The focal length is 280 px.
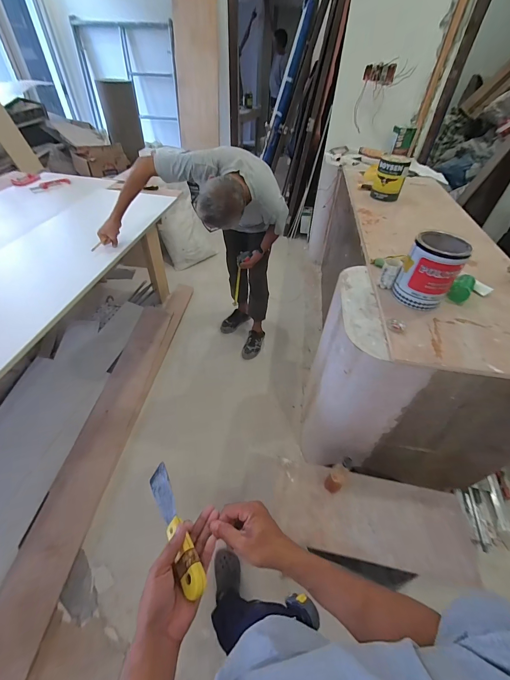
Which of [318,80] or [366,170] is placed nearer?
[366,170]

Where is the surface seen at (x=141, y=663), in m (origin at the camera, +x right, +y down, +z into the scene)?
(-0.126, 0.358, 0.311)

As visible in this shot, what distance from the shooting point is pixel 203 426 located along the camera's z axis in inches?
61.30

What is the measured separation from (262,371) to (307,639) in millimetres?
1429

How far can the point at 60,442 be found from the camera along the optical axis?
1548 mm

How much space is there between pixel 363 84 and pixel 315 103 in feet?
1.327

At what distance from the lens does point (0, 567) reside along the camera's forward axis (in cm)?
120.3

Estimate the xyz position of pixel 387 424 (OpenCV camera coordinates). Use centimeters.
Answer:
(49.2, 31.3, 104.0)

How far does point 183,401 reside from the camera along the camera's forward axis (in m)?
1.620

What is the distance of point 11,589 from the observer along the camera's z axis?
39.39 inches

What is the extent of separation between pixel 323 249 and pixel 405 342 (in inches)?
75.98

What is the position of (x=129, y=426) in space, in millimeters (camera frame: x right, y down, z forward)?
(-673, 468, 1513)

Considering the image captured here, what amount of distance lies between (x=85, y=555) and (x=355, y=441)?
3.862 feet

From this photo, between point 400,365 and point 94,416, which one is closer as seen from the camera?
point 400,365

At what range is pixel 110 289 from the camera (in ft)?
7.433

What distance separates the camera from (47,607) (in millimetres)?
1001

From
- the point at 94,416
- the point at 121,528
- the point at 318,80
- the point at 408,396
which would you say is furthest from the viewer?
the point at 318,80

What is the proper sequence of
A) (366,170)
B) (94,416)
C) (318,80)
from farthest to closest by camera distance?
(318,80) > (366,170) > (94,416)

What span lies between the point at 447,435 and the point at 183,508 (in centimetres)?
106.6

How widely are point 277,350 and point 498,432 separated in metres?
1.256

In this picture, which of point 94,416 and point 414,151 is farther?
point 414,151

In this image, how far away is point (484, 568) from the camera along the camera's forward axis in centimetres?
115.0

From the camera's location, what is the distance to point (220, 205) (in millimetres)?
1009
